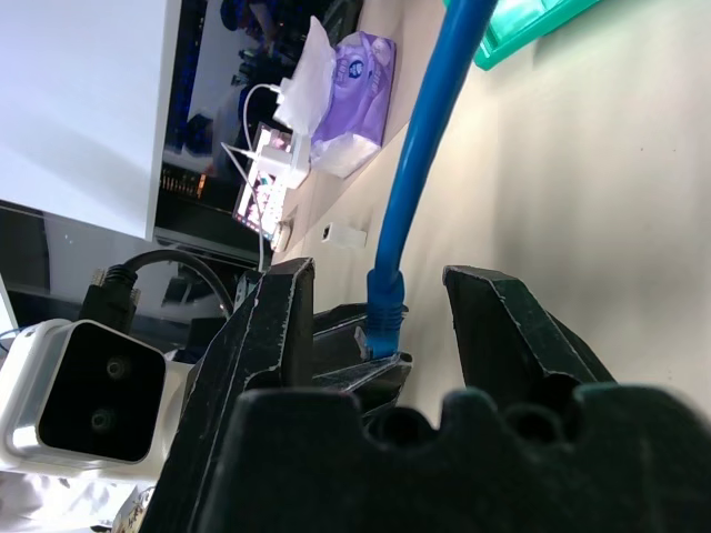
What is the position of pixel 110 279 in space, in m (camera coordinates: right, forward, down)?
(-0.095, 0.176, 0.006)

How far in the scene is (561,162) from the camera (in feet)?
0.599

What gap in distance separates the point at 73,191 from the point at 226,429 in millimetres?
1258

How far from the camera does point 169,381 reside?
17.7 centimetres

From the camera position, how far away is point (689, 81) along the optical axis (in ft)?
0.462

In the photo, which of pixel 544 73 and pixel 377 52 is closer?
pixel 544 73

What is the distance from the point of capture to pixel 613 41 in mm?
173

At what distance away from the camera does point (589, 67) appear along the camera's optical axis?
0.181m

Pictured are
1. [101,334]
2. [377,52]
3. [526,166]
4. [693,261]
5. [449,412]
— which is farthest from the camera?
[377,52]

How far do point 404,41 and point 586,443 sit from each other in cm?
40.9

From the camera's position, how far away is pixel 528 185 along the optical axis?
0.647ft

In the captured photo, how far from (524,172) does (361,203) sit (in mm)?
203

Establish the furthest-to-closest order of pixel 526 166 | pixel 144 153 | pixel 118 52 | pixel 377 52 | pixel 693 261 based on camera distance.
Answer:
pixel 144 153 → pixel 118 52 → pixel 377 52 → pixel 526 166 → pixel 693 261

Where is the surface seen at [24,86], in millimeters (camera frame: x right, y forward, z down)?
(-628, 855, -343)

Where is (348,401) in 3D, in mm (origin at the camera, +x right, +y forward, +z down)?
(0, 61, 19)

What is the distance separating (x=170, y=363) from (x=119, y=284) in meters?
0.038

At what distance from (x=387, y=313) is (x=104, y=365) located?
0.108 meters

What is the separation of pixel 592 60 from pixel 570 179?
0.167ft

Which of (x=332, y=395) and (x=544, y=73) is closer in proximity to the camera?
(x=332, y=395)

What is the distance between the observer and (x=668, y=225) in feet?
0.446

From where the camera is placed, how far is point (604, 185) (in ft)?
0.526

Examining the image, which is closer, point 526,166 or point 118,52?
point 526,166

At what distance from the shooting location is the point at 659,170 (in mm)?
143
